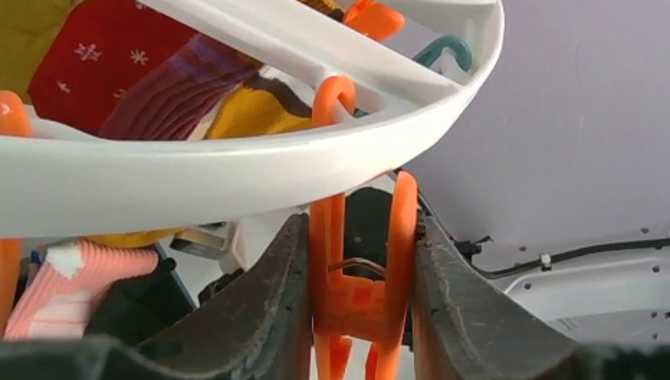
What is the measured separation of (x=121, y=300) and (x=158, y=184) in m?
0.41

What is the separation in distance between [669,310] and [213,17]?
437 mm

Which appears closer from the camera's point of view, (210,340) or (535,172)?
(210,340)

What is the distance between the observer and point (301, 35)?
134mm

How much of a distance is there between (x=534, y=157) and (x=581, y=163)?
64 millimetres

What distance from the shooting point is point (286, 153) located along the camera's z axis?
108 mm

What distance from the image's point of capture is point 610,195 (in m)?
0.83

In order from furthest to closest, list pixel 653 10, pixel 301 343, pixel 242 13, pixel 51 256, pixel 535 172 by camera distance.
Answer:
pixel 535 172, pixel 653 10, pixel 51 256, pixel 242 13, pixel 301 343

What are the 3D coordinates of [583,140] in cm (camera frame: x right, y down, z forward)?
(33.2, -6.6, 80.4)

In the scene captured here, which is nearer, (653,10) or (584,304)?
(584,304)

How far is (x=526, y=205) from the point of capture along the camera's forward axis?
897 mm

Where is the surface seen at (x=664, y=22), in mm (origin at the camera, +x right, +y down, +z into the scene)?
(383, -194, 681)

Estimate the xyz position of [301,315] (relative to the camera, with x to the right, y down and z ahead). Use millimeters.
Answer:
(-6, 22, 109)

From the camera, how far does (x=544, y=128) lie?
0.82 meters

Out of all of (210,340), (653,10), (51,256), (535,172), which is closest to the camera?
(210,340)

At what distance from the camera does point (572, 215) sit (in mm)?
874

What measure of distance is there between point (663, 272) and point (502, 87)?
42.2 cm

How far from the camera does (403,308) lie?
5.37 inches

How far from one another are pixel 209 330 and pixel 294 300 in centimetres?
2.1

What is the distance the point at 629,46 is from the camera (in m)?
0.71

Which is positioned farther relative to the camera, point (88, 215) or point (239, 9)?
point (239, 9)

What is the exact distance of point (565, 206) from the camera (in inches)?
34.29
